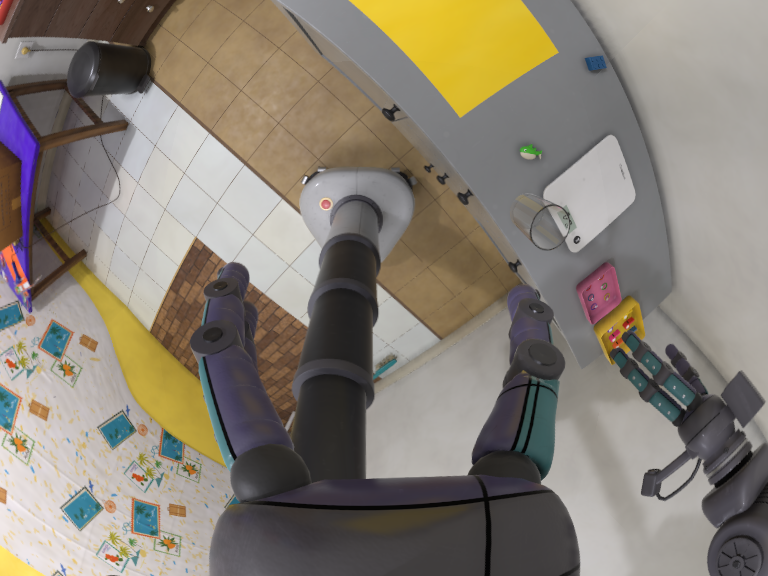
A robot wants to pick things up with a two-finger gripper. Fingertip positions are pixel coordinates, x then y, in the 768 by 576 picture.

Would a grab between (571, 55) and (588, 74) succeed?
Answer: No

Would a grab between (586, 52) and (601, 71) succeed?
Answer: Yes

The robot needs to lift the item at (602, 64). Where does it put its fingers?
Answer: [[590, 51], [597, 74]]

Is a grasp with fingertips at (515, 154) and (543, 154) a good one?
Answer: Yes

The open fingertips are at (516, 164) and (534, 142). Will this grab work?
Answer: No

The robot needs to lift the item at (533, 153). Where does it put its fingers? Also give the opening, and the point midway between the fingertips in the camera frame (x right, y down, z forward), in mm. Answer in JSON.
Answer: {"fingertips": [[523, 137], [528, 168]], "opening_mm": 56, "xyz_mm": [246, -234, 424]}

